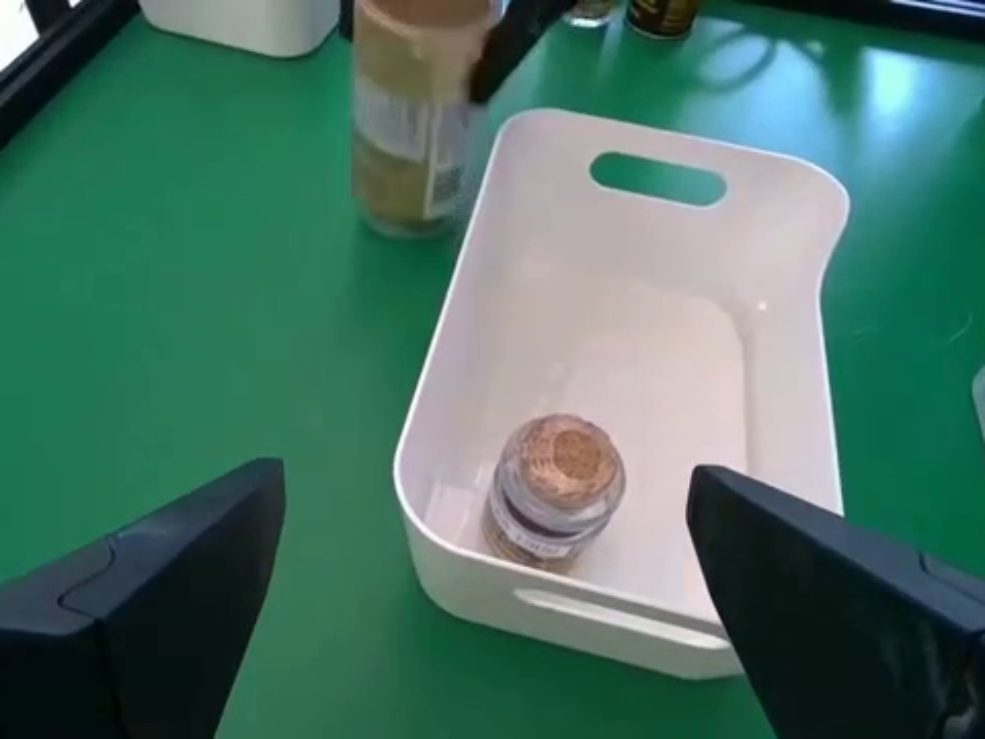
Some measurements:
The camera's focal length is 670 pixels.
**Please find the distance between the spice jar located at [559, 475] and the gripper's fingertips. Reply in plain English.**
It's 0.098 meters.

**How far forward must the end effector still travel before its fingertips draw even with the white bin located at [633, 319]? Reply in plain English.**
I'd say 0.210 meters.

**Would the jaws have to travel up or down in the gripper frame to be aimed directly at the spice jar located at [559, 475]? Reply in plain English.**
Move down.

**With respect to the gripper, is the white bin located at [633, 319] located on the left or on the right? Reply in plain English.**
My answer: right.

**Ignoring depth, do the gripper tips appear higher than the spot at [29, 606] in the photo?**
Yes.

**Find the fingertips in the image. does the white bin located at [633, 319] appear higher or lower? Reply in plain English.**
The white bin located at [633, 319] is higher in the image.

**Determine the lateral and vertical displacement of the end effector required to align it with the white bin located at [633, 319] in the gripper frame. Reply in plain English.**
The gripper should go 0.087 meters right and 0.027 meters down.

